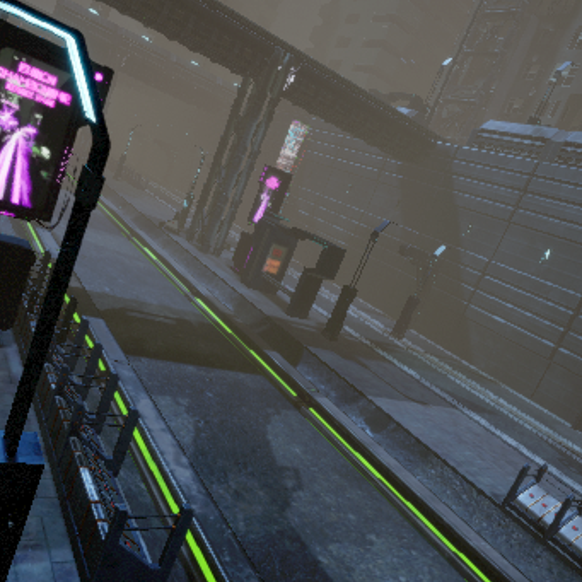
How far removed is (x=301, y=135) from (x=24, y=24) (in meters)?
29.3

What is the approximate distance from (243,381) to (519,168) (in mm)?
23069

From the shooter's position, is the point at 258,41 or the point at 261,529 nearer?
the point at 261,529

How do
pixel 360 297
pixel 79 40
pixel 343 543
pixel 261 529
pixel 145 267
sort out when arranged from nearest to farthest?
pixel 79 40
pixel 261 529
pixel 343 543
pixel 145 267
pixel 360 297

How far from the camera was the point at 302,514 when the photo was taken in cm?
1183

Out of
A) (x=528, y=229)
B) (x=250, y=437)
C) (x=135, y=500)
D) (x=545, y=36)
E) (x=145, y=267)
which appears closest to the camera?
(x=135, y=500)

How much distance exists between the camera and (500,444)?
62.6ft

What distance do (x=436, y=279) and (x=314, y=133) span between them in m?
20.6

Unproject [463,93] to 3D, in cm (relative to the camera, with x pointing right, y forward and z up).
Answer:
(1691, 5612, 1944)

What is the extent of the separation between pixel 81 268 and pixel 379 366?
13399 millimetres

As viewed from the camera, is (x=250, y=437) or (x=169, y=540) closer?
(x=169, y=540)

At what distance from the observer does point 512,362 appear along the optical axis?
1197 inches

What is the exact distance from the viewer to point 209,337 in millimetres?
21206

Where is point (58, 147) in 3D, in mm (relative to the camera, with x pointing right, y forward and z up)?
(-4536, 10578, 2763)

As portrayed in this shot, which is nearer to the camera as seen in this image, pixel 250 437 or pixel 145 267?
pixel 250 437

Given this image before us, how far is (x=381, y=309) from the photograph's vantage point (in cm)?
3911

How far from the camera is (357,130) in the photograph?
35167 millimetres

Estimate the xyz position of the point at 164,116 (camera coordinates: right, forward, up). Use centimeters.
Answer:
(-1866, 8049, 2523)

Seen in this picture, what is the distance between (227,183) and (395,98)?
22.9m

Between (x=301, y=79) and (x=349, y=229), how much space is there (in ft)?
46.7

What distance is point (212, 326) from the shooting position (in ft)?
74.5

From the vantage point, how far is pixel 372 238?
2321 centimetres

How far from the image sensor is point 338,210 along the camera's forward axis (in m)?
44.5
